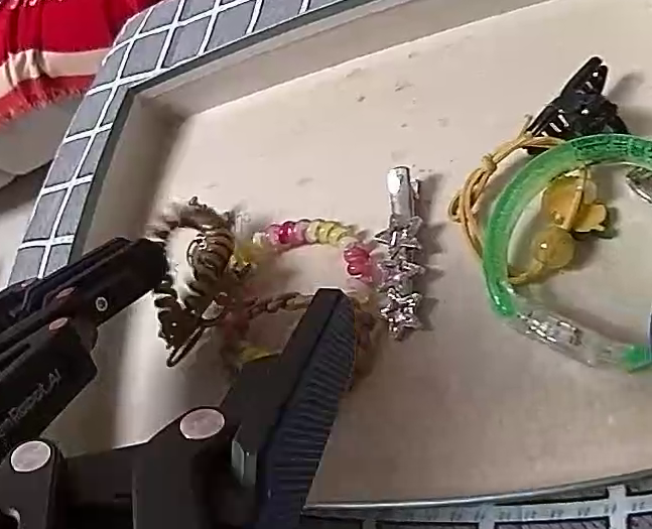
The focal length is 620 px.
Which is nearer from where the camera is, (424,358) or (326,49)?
(424,358)

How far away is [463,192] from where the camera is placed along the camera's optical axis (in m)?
0.213

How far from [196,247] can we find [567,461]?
0.530 ft

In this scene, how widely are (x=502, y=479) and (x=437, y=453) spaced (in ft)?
0.073

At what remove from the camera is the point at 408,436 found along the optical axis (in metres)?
0.194

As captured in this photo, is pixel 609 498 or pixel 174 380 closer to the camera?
pixel 609 498

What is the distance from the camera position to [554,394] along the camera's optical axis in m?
0.175

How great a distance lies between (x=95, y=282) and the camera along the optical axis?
21.1 centimetres

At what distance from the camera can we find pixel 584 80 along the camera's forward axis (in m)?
0.195

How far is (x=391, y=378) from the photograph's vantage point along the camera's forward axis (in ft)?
0.676

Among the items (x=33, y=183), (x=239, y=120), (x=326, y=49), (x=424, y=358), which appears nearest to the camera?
(x=424, y=358)

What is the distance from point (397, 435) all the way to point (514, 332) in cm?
5.1

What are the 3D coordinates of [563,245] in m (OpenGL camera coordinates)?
(0.074, 0.005, -0.184)

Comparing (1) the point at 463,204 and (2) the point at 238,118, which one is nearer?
(1) the point at 463,204

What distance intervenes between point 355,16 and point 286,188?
0.085 metres

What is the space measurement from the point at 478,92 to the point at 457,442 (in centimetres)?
14.0

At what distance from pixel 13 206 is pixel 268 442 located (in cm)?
184.7

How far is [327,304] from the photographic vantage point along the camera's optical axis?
0.398ft

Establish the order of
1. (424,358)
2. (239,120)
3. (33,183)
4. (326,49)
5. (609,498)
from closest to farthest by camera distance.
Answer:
1. (609,498)
2. (424,358)
3. (326,49)
4. (239,120)
5. (33,183)

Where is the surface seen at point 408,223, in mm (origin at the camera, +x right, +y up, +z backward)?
(30, 15, -221)

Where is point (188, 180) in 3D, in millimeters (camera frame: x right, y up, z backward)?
(-72, 40, -315)

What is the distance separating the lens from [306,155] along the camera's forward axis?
10.87 inches

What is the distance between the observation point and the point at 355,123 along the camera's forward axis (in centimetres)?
26.8
